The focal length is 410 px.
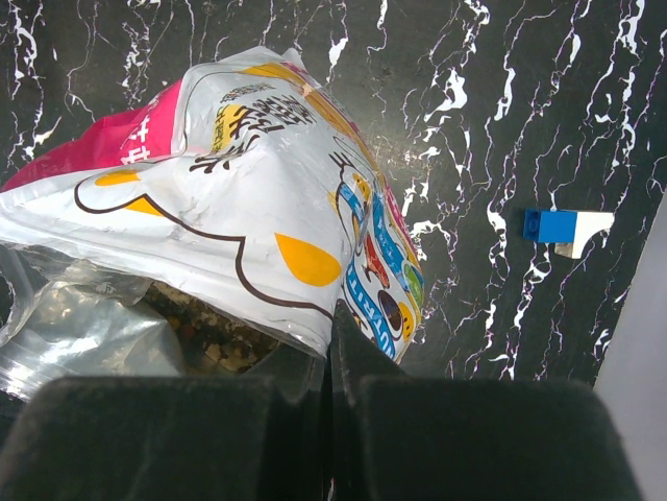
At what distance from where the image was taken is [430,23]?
1.309ft

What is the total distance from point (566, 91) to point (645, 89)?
86 millimetres

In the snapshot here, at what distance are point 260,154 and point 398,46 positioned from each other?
1.091ft

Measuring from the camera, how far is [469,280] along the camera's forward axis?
1.481ft

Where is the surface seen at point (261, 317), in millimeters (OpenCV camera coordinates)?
(-19, 16, 106)

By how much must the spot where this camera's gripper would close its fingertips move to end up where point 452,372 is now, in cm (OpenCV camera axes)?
(13.9, 11.6, 32.2)

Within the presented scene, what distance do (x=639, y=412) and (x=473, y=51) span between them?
1.400 ft

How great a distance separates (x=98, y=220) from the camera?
117 mm

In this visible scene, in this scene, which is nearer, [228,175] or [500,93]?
[228,175]

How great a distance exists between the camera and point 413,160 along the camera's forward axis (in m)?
0.423

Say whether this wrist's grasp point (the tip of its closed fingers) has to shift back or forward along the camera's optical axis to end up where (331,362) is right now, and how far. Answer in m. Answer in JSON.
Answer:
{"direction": "back", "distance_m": 0.060}

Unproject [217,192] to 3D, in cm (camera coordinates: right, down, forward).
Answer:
(-3.5, -1.9, 12.4)

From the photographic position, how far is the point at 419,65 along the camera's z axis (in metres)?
0.406

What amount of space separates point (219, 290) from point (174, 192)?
0.120 feet

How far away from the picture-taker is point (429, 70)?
407mm

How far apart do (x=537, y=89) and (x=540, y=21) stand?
0.212 feet

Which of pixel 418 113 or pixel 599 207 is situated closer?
pixel 418 113

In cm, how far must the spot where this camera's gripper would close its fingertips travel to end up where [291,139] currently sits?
6.3

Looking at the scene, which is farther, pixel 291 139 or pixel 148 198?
pixel 291 139

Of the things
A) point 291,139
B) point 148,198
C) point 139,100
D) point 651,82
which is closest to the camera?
point 148,198

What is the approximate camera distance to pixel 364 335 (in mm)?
107

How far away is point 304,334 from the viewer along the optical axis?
0.340 ft

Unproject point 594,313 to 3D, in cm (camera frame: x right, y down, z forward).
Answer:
(30.2, 6.8, 46.8)

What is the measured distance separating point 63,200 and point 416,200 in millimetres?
354

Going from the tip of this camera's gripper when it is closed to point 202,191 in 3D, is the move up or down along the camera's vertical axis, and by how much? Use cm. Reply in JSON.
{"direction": "up", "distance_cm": 3.9}

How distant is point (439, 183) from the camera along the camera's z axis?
429mm

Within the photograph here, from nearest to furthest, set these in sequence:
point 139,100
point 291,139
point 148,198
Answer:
point 148,198
point 291,139
point 139,100
